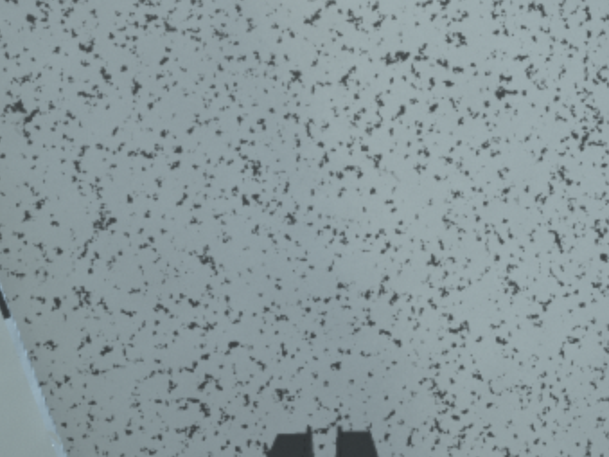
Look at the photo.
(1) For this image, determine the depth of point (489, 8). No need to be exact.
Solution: Roughly 16 cm.
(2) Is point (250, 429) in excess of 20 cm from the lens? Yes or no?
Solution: No.
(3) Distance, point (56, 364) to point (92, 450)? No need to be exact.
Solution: ~2 cm
